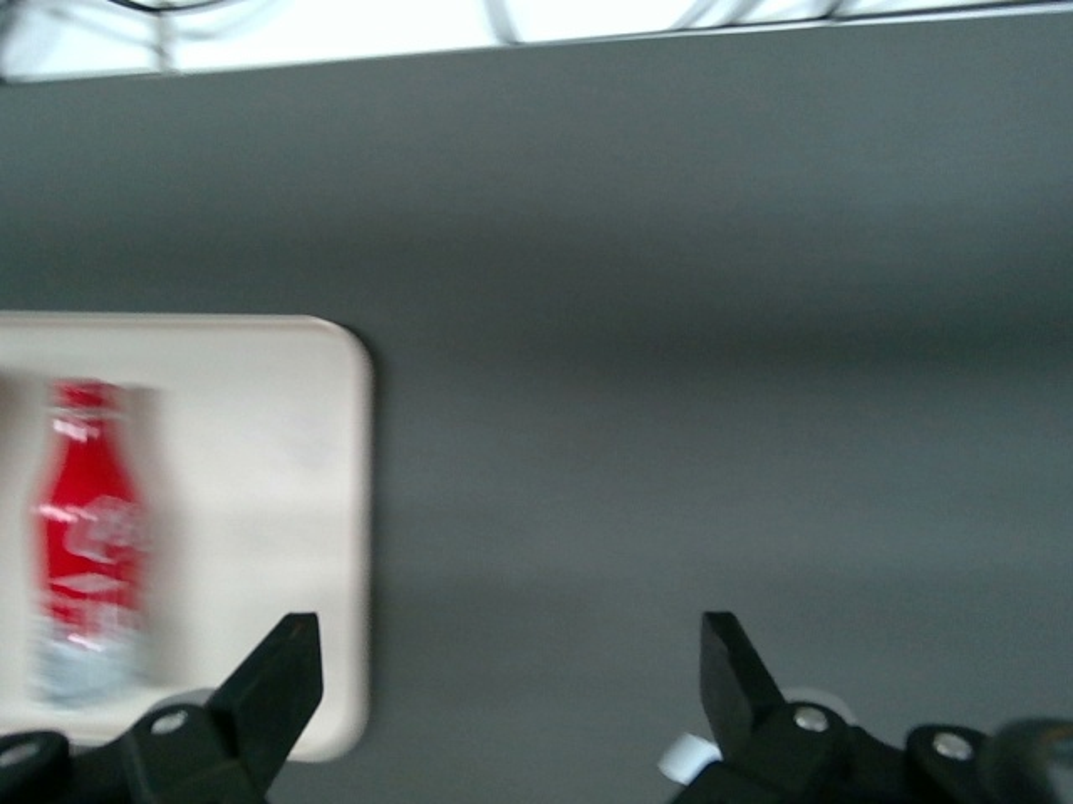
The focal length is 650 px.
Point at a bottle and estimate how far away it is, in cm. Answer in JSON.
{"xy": [88, 511], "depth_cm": 38.0}
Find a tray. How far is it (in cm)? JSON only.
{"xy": [247, 426], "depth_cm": 40.3}
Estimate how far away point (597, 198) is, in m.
0.393
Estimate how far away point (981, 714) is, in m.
0.374
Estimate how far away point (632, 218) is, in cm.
39.2
